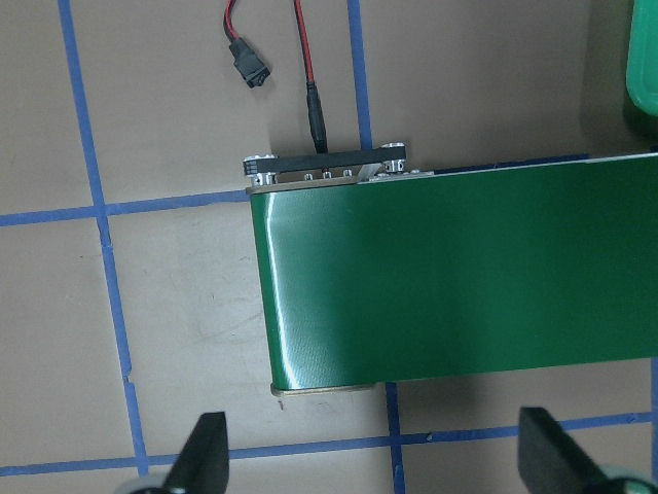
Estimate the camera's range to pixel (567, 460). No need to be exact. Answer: 0.11 m
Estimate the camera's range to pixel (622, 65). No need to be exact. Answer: 0.39 m
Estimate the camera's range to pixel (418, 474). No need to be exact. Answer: 0.45 m
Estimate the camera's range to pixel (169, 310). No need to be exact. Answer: 0.43 m
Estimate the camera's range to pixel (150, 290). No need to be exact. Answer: 0.43 m
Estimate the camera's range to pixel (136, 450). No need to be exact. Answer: 0.45 m
